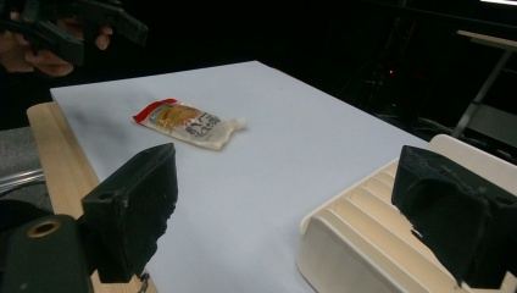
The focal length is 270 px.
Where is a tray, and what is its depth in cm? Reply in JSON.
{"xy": [390, 243], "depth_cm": 21.8}
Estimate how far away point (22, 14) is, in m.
0.23
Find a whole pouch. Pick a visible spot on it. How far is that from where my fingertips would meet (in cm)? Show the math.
Where the fingertips would meet: at (279, 161), depth ≈ 11.2 cm
Whole pouch: at (188, 123), depth ≈ 41.1 cm
Forward = object depth - fingertip depth = 41.1 - 11.2 = 29.9 cm
Right of the fingertips ≈ -11.7 cm
Down from the fingertips ≈ -4.1 cm
Total distance = √(forward² + right² + down²) = √(29.9² + (-11.7)² + (-4.1)²) = 32.4 cm
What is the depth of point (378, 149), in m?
0.45
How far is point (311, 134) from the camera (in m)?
0.47
